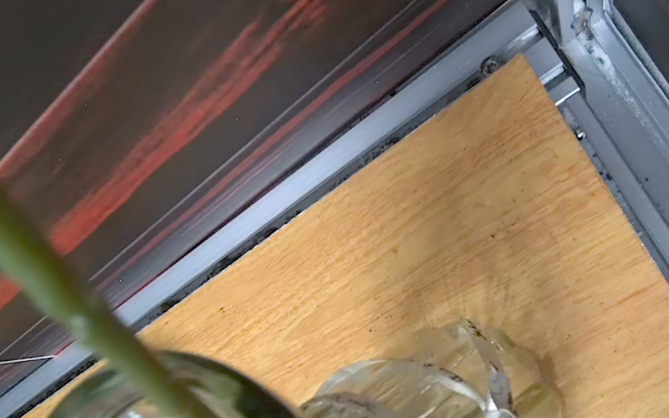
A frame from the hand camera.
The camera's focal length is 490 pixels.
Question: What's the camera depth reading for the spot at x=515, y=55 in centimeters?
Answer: Its depth is about 28.6 centimetres.

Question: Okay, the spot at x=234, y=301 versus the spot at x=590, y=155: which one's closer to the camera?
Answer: It's the spot at x=590, y=155.

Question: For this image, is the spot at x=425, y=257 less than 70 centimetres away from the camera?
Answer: Yes

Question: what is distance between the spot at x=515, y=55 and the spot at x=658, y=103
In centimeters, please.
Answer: Roughly 8.4 centimetres.

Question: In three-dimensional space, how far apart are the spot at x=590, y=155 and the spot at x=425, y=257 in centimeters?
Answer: ~10.5 centimetres

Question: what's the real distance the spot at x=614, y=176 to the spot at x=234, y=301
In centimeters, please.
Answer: ~25.4 centimetres

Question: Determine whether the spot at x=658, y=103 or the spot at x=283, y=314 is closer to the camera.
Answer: Going with the spot at x=658, y=103.

